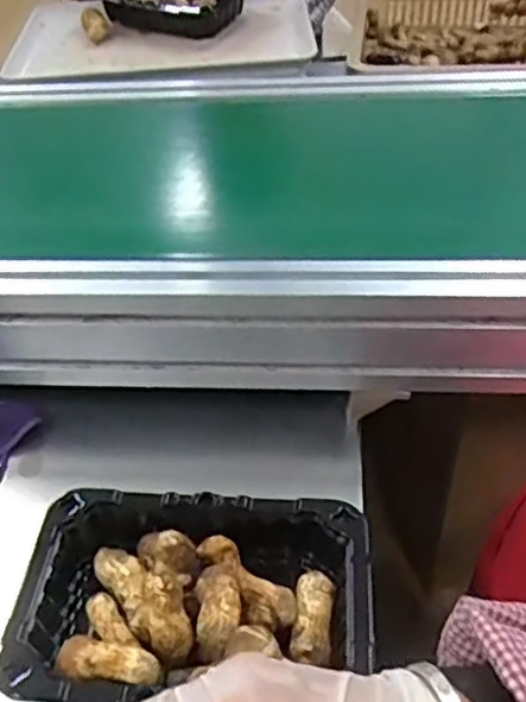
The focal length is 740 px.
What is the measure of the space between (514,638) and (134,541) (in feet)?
0.738

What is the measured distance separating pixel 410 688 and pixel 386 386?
0.237m

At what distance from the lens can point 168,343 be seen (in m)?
0.484

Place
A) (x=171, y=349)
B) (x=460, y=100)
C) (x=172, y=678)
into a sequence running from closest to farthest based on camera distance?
(x=172, y=678), (x=171, y=349), (x=460, y=100)

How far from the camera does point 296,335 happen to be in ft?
1.549

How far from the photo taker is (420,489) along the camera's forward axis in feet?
3.090

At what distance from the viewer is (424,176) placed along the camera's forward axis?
73.2cm

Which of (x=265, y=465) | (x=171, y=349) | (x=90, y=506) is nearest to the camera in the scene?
(x=90, y=506)

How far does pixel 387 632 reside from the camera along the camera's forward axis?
926 mm

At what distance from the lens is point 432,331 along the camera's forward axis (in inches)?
18.18

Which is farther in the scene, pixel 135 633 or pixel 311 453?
pixel 311 453

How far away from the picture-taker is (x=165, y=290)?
46.0 centimetres

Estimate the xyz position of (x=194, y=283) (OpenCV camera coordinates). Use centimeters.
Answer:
(-4.3, -4.2, 45.9)

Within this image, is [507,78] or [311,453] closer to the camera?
[311,453]

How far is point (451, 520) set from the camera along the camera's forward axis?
0.945m

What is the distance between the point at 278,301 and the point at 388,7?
1.080 meters

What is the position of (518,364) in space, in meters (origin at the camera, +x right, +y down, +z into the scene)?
(0.162, 0.009, 0.473)

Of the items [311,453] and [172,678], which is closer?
[172,678]

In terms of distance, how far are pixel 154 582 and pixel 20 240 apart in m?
0.521

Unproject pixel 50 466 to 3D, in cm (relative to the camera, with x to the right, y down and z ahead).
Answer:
(-16.0, 8.7, 54.8)

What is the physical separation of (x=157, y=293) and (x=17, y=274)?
9.1 cm

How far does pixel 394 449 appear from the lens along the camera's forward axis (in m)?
0.932

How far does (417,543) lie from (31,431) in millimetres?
596
